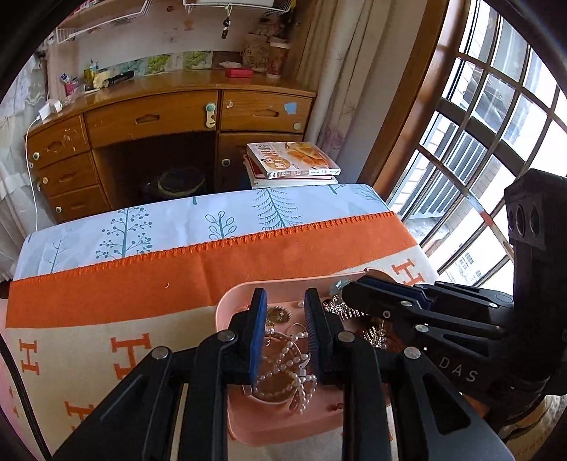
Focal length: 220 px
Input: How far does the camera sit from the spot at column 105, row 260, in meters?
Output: I'd estimate 0.196 meters.
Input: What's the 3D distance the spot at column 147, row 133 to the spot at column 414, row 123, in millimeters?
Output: It comes to 882 millimeters.
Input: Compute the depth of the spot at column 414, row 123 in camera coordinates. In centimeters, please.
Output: Looks like 53.0 centimeters.
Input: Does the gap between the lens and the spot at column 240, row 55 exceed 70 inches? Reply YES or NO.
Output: NO
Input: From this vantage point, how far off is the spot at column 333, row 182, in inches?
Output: That's 25.0 inches.
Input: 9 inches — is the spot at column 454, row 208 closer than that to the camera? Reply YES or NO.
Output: NO
